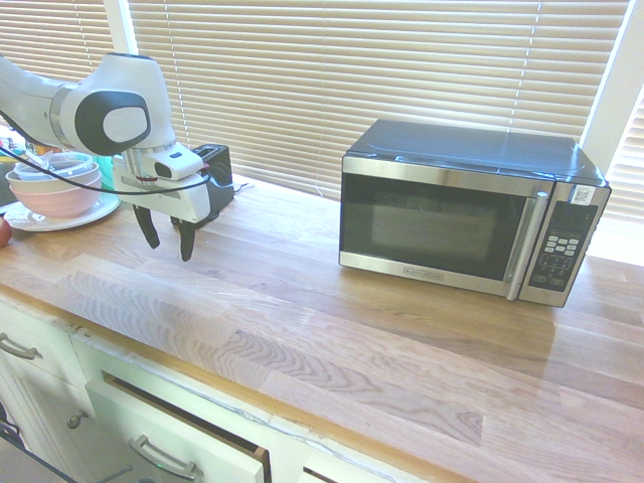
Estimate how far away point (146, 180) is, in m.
0.651
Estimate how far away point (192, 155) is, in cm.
65.1
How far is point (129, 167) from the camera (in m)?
0.634
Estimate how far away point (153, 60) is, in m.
0.583
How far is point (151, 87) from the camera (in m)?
0.581
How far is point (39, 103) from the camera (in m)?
0.522
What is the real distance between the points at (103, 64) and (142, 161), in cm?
14.0
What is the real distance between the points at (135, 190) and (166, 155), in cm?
11.5
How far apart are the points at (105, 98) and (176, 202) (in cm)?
19.3
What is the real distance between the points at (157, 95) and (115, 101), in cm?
8.4
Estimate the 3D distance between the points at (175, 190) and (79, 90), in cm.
19.3
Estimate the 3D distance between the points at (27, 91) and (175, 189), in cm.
22.6
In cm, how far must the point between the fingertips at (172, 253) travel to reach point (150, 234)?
5.2
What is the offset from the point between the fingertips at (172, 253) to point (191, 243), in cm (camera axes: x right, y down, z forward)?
4.9, -1.9, -3.8
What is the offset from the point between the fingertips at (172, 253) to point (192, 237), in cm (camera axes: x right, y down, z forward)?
5.2, -2.8, -4.1
